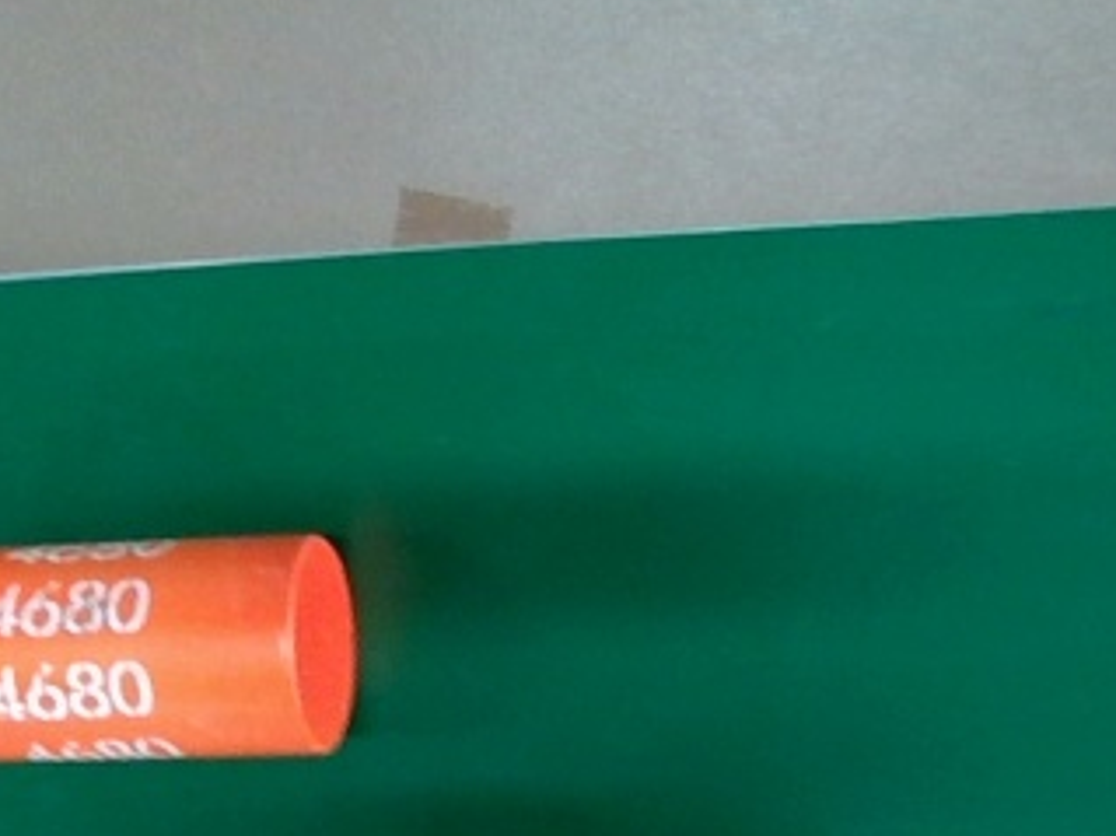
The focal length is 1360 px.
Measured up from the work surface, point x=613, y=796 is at 2.8 inches.
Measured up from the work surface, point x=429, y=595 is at 2.8 inches.
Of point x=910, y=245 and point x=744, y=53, point x=910, y=245 is higher.
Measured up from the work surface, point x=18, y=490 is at 2.8 inches.
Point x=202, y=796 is 2.8 inches above the work surface.
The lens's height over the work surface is 14.0 inches.
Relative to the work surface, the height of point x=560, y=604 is 2.8 inches.
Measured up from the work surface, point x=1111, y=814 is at 2.8 inches.
